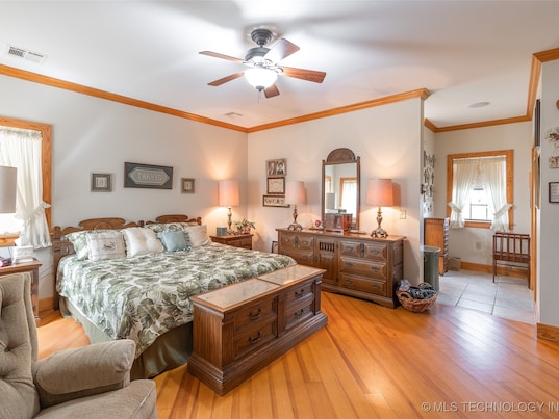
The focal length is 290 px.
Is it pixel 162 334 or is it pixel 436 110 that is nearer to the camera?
pixel 162 334

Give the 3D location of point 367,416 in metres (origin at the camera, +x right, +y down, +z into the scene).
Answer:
(0.55, 1.30, 1.87)

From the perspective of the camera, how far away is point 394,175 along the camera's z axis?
13.3ft

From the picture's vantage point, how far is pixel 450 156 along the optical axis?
19.0ft

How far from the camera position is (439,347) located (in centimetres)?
274

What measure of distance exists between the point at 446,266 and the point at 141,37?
5600 millimetres

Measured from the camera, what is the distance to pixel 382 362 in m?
2.48

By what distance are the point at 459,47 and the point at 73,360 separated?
3.64 m

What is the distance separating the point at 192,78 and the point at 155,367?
9.60 feet

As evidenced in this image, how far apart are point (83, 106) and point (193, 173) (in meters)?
1.73

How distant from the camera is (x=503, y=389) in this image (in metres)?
2.17

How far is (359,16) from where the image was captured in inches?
88.4

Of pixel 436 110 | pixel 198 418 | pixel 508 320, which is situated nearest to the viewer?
pixel 198 418

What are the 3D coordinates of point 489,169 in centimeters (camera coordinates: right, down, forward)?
(374, -71, 541)

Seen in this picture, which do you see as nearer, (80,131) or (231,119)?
(80,131)

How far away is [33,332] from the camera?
1.38 metres

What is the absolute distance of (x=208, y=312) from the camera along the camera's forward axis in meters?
2.12

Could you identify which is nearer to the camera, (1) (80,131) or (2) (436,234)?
(1) (80,131)

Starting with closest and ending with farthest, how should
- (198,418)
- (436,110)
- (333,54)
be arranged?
(198,418)
(333,54)
(436,110)

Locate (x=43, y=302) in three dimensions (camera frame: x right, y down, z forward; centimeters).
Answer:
(-272, 106, 327)

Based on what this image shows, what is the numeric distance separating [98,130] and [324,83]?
2.91 meters

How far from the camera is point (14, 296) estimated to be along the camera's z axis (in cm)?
131

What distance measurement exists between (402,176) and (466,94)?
1.33 metres
